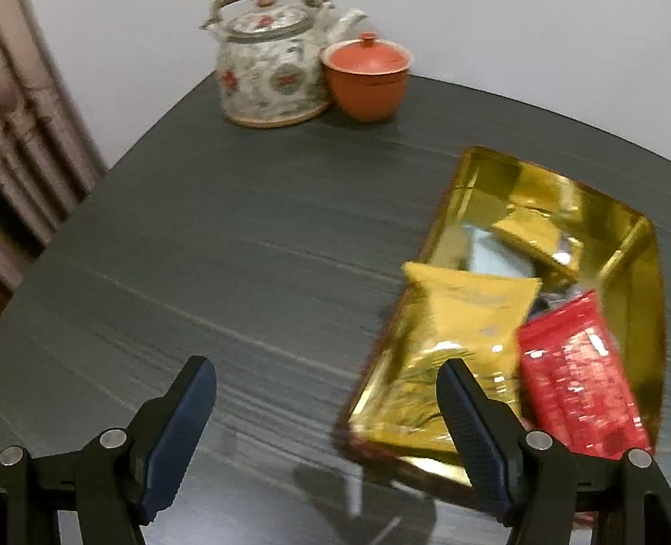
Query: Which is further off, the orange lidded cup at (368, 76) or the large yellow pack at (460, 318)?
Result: orange lidded cup
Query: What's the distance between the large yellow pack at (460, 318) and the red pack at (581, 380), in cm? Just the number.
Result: 7.8
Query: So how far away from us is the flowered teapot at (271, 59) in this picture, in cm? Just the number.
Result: 32.8
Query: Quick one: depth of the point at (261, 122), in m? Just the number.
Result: 0.379
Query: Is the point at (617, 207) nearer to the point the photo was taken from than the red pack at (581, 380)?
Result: No.
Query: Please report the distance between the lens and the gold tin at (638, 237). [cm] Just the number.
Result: 25.1
